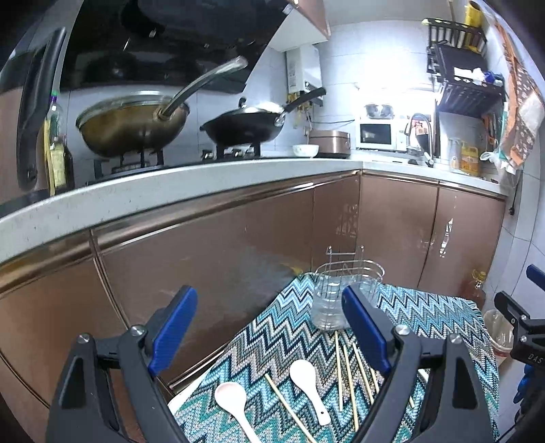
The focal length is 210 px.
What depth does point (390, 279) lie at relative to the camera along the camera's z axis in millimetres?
1110

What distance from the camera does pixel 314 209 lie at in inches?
25.04

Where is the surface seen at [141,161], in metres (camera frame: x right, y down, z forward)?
(-0.305, -0.161, 0.409)

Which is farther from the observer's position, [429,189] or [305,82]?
[305,82]

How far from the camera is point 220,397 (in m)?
0.243

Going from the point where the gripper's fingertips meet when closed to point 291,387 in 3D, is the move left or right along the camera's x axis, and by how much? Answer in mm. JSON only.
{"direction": "right", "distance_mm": 37}

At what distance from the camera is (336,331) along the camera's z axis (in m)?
0.398

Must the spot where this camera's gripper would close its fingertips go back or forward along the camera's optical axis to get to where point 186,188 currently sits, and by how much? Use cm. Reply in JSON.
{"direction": "forward", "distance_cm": 15.1}

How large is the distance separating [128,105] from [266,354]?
0.580m

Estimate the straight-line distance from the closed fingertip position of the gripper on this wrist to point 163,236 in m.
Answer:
0.208

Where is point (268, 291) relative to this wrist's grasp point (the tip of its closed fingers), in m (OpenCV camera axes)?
(-0.003, 0.121, 0.385)

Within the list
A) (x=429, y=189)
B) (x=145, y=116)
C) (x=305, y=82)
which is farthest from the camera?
(x=305, y=82)

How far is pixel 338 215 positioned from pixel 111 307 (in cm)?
81.8

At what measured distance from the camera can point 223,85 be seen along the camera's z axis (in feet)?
2.740

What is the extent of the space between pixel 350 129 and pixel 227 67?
1.532 m

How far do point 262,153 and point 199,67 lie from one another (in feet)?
2.184

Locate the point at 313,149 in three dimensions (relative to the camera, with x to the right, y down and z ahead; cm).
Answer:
(29.7, -53.9, 131.0)

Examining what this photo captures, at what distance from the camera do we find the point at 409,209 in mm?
936

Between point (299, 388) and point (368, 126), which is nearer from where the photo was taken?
point (299, 388)

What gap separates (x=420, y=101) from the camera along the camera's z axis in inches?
41.78

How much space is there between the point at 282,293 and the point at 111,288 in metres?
0.426

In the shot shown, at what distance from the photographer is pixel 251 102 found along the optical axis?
108.6cm

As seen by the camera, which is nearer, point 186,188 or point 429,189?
point 186,188

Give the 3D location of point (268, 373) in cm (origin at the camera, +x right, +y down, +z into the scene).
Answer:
(-0.1, 25.8, 31.2)

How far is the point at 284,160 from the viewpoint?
46.0 centimetres

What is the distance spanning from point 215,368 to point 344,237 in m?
0.831

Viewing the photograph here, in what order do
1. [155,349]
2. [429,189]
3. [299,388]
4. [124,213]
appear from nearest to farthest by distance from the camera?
1. [155,349]
2. [124,213]
3. [299,388]
4. [429,189]
